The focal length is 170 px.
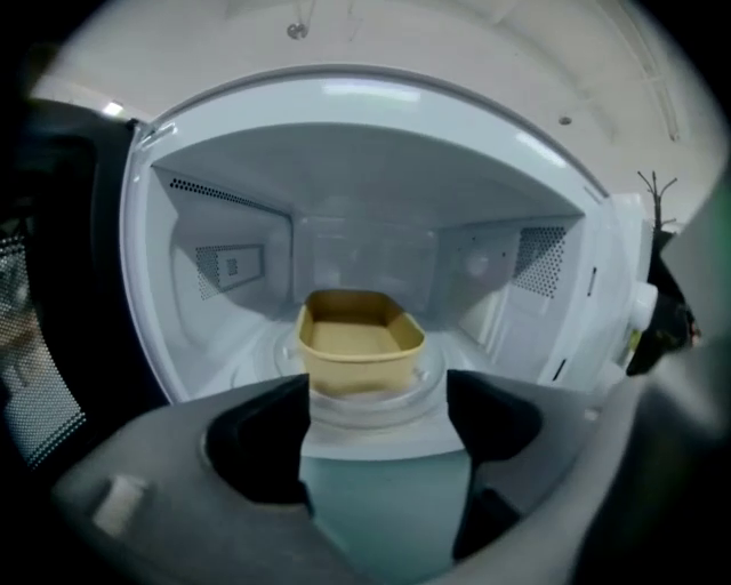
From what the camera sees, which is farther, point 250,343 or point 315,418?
point 250,343

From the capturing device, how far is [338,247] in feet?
1.111

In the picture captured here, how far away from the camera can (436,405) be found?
0.454 feet

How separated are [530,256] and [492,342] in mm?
100

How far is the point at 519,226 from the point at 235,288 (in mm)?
332

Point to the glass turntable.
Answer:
(377, 395)

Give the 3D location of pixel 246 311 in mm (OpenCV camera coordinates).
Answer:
(-176, 31, 203)

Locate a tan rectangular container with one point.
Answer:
[360, 342]

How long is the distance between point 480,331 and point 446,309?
0.101 metres

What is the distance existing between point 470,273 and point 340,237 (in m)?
0.243

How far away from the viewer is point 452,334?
0.258 m

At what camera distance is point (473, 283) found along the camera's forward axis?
8.45 inches

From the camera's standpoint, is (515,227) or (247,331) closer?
(515,227)

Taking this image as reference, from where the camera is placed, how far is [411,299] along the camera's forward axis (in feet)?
1.258

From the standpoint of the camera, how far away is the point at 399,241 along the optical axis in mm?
345

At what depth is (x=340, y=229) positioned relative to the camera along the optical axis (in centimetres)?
32.8

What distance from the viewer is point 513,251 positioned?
5.75 inches

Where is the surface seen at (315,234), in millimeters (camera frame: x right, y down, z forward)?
(-118, -108, 326)

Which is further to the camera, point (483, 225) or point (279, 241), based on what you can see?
point (279, 241)
